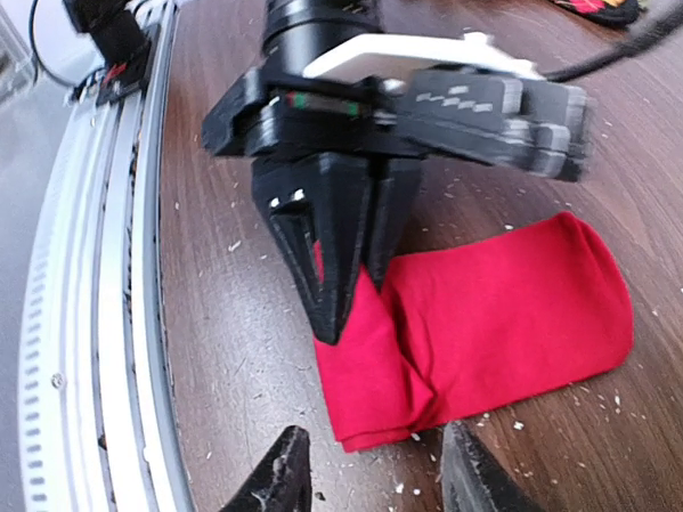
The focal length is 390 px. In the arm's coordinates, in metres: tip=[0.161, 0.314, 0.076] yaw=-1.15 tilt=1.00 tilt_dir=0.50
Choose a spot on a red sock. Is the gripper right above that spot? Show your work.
Red sock: at (477, 328)
Where the gripper would land: (398, 451)
Gap right in the picture ≈ 0.038 m
Gap up in the picture ≈ 0.050 m
Picture right, in the arm's axes = (cos(yaw), sin(yaw)) = (cos(-1.15), sin(-1.15)) = (0.408, -0.913)
Picture up, in the arm's axes = (-sin(yaw), cos(yaw)) = (0.913, 0.408)
Move = gap right * picture right + gap up * picture up = 0.038 * (0.408, -0.913) + 0.050 * (0.913, 0.408) = (0.061, -0.014) m
New position = tip + move = (0.161, 0.314) + (0.061, -0.014) = (0.222, 0.300) m
Distance to move = sqrt(0.061^2 + (-0.014)^2) = 0.063 m
Lined up (within 0.02 m)? 0.063 >= 0.02, so no
